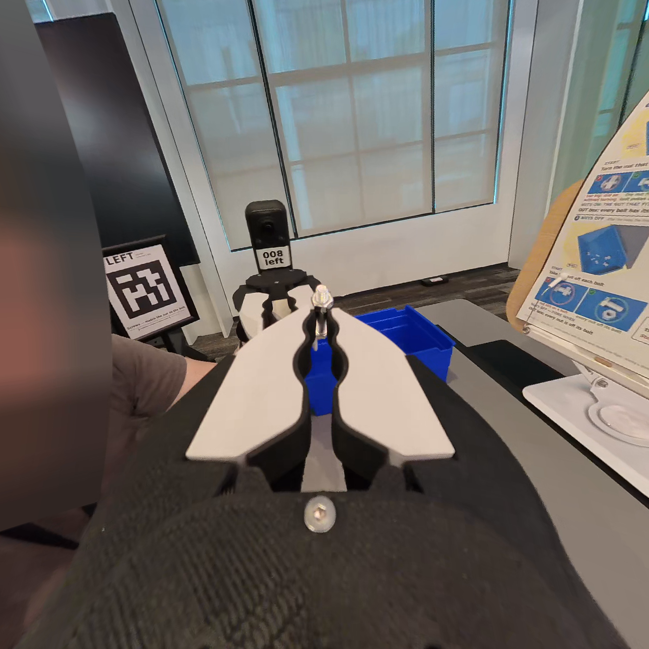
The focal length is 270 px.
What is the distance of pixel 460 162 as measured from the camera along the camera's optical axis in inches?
112.97

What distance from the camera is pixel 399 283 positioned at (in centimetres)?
323.4

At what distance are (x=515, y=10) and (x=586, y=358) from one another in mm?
3722

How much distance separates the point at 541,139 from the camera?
2595 millimetres

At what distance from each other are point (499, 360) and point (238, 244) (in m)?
2.768

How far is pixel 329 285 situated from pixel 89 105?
7.518 ft

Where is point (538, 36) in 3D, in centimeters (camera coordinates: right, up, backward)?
(191.1, 257.2, -243.3)

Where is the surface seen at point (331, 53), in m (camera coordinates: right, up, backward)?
(0.064, 2.369, -2.384)

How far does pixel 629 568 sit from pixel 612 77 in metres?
4.498

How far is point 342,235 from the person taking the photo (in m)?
2.934

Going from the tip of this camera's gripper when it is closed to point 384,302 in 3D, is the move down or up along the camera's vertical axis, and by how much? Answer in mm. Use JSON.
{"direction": "up", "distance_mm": 227}

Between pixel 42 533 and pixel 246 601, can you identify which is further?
pixel 42 533

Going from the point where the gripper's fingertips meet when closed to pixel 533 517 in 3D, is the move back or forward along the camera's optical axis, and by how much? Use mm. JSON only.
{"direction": "back", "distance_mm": 92}

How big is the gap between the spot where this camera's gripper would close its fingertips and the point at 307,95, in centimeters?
312.0

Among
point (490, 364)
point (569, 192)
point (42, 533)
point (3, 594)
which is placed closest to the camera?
point (3, 594)

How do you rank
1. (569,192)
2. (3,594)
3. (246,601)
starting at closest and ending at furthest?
(246,601)
(3,594)
(569,192)

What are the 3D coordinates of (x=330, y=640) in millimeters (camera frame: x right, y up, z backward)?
(1, -43, -37)

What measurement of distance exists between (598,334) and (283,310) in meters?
0.395

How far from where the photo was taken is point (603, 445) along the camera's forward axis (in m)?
0.380

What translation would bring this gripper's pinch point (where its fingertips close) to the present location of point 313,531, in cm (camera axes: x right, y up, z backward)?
(-0.1, -4.4, 9.6)

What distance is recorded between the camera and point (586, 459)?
0.369m

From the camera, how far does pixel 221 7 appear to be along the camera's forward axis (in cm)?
217.4

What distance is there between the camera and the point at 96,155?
3.867 feet

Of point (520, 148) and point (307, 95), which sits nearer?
point (307, 95)

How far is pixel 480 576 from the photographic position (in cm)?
4.3

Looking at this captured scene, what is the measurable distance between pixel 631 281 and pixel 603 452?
0.229 m

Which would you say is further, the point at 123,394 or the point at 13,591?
the point at 123,394
